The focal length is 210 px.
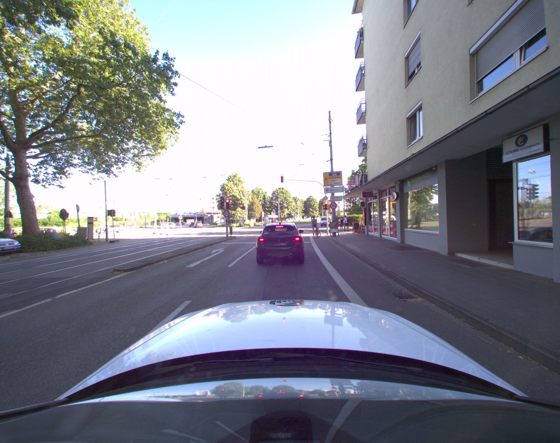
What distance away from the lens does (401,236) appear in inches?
416

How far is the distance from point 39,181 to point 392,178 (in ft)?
87.6

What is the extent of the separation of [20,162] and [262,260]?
1959 centimetres

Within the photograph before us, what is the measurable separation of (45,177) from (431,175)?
27.4 meters

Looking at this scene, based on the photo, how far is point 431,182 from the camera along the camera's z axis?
26.3 ft

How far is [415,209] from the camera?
10498 millimetres

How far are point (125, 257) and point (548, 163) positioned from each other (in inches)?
537

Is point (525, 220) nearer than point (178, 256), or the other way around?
point (525, 220)

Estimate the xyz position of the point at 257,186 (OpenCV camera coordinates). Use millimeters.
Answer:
(-9633, -12314, 77714)

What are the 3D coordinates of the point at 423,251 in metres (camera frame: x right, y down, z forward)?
(5.33, 1.17, 7.99)

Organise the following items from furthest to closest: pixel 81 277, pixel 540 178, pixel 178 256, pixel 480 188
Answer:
pixel 178 256 → pixel 480 188 → pixel 81 277 → pixel 540 178

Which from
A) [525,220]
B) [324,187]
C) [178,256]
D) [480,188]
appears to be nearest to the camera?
[525,220]

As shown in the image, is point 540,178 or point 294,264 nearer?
point 540,178

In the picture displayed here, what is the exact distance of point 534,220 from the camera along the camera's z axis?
4.50 m

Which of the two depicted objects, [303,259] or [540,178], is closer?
[540,178]

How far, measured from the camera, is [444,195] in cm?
709

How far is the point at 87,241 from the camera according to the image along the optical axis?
1594cm

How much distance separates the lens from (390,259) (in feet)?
22.7

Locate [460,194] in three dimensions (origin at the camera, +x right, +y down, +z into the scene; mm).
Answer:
(5882, -841, 6996)

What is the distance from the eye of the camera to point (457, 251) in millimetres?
6944

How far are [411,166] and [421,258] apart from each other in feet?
11.1

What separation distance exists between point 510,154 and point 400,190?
579 centimetres

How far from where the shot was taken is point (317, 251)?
10165 millimetres
